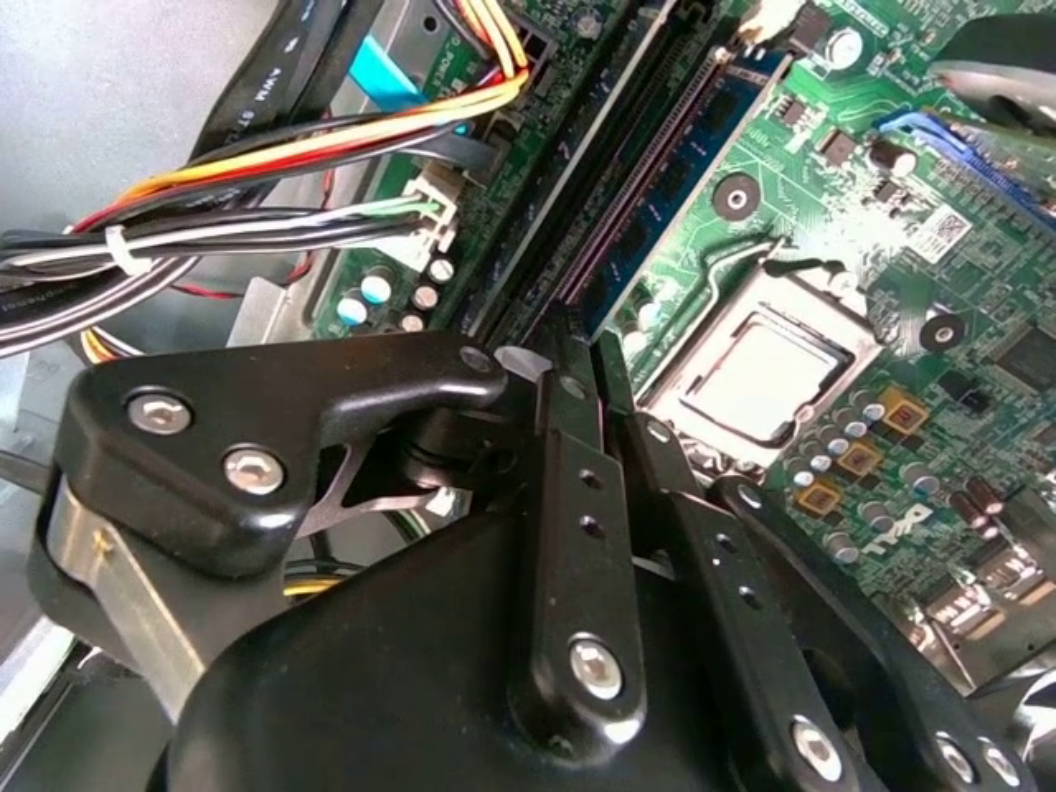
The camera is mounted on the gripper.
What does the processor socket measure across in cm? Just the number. 5.4
